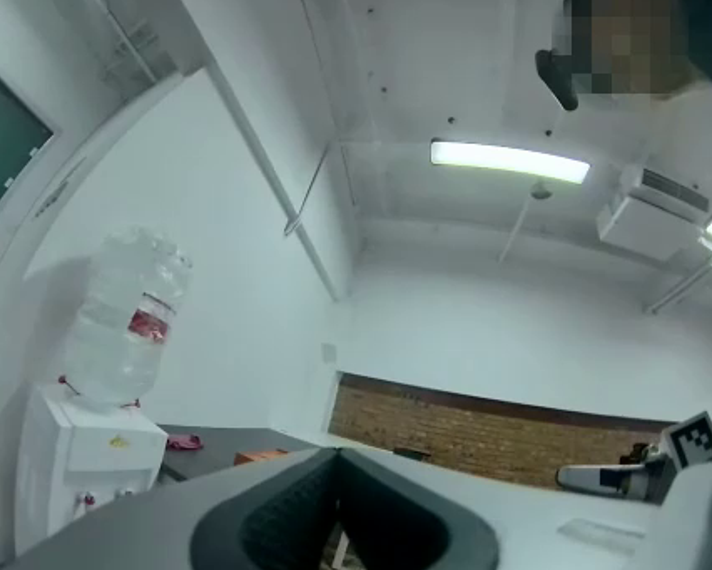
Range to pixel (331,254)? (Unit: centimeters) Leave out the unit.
223
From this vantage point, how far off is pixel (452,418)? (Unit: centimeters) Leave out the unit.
210
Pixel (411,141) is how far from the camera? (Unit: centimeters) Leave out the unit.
207
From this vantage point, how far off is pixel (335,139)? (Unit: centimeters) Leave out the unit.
204
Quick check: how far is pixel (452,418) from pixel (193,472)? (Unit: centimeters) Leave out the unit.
225
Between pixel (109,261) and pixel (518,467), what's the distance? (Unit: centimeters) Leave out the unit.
300
